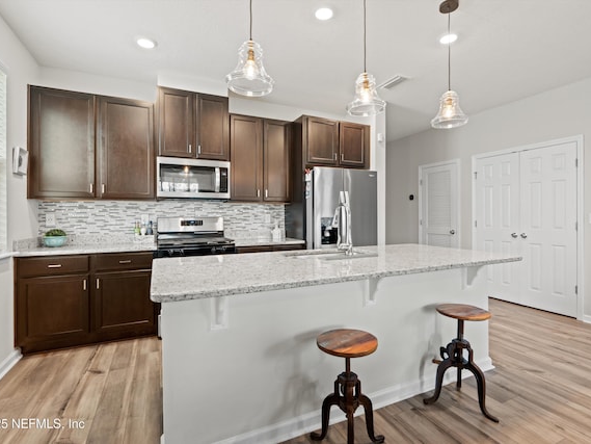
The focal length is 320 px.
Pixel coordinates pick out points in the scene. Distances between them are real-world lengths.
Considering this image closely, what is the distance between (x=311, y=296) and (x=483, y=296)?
149 cm

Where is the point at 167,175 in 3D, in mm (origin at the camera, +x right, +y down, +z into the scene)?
(-1360, -498, 3446)

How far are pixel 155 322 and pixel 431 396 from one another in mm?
2551

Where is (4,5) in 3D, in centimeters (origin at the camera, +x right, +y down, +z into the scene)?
(-207, -154, 233)

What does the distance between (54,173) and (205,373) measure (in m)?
2.75

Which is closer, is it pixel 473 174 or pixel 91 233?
pixel 91 233

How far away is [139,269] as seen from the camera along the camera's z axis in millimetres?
3153

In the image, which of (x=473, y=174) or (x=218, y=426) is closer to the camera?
(x=218, y=426)

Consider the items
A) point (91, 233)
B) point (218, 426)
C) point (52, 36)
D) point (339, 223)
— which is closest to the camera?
point (218, 426)

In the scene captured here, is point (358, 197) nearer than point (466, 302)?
No

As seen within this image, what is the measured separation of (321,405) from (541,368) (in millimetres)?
1847

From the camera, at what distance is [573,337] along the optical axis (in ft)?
9.98

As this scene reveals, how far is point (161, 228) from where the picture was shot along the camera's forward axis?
367cm

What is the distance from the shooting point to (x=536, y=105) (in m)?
3.89

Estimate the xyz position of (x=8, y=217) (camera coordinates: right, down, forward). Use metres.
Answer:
(-2.33, -0.03, 2.66)

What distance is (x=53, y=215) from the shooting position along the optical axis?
3371mm

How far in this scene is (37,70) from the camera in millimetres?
3244

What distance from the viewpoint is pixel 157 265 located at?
189 centimetres

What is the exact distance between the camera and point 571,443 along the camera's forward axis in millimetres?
1615

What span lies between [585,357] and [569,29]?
2.67 m

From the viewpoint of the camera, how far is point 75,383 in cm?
232

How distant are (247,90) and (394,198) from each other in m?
4.98

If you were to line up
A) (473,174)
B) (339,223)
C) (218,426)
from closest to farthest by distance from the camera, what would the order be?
(218,426) < (339,223) < (473,174)
